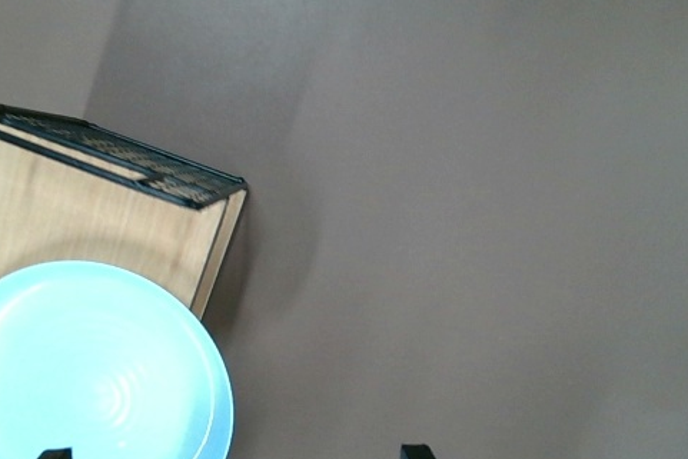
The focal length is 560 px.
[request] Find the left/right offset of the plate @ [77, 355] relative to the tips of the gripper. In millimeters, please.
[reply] left 111 mm
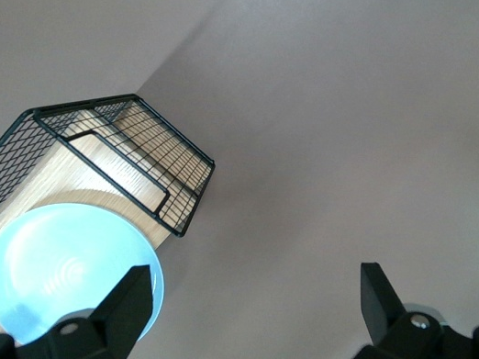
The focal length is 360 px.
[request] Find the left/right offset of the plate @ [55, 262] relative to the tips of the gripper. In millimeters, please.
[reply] left 233 mm
